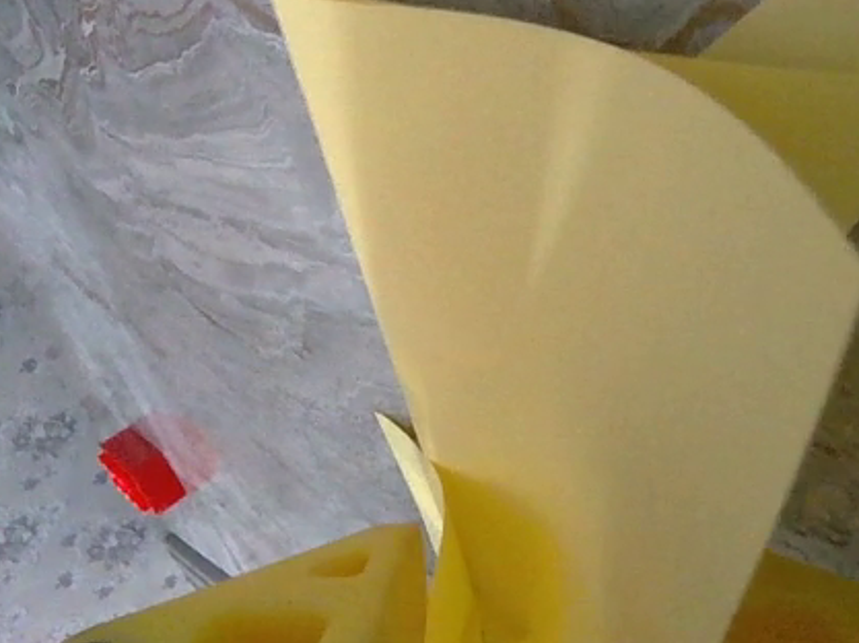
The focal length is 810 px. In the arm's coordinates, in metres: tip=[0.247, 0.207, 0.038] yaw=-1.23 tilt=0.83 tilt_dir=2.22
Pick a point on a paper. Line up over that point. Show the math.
Paper: pixel (616, 297)
Going straight down, the gripper lands at: (520, 556)
Error right in the image ≈ 0.005 m
Error up in the image ≈ 0.038 m
Image right, in the arm's axes = (cos(yaw), sin(yaw)) = (cos(-1.23), sin(-1.23)) = (0.334, -0.942)
Image up, in the arm's axes = (-sin(yaw), cos(yaw)) = (0.942, 0.334)
Move = error right × image right + error up × image up = 0.005 × (0.334, -0.942) + 0.038 × (0.942, 0.334) = (0.037, 0.008) m
Target = tip + move = (0.247, 0.207) + (0.037, 0.008) = (0.284, 0.215) m
Distance to move = √(0.037² + 0.008²) = 0.038 m
Lined up before moving (within 0.02 m)? 0.038 ≥ 0.02, so no
